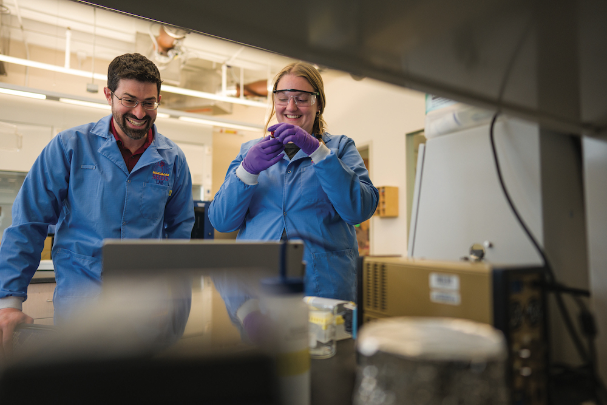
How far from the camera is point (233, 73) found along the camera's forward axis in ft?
19.2

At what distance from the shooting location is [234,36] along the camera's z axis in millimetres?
516

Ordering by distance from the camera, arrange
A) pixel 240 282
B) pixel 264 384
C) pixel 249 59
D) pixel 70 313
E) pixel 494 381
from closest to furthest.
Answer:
pixel 494 381 → pixel 264 384 → pixel 240 282 → pixel 70 313 → pixel 249 59

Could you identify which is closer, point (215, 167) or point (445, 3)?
point (445, 3)

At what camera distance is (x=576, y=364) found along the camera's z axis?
21.9 inches

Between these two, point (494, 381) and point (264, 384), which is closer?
point (494, 381)

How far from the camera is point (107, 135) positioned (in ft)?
4.97

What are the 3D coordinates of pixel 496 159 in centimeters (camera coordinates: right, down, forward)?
(36, -8, 68)

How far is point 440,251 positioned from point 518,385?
348 millimetres

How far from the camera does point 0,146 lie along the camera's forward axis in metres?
4.09

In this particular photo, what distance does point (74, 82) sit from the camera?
4.95 metres

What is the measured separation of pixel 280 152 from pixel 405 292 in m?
0.83

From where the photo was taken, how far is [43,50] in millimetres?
5281

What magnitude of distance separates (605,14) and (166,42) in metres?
4.69

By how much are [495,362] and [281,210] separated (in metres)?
1.03

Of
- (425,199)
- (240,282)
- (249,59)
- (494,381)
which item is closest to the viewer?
(494,381)

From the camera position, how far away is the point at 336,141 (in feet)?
4.71

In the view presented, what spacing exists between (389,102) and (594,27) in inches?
184

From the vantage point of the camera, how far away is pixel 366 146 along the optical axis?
5414mm

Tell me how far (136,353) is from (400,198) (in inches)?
176

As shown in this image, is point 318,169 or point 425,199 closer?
point 425,199

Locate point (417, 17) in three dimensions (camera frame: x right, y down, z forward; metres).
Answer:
(0.15, -0.23, 0.46)

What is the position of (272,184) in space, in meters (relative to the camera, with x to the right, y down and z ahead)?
(-0.12, -0.07, 1.39)
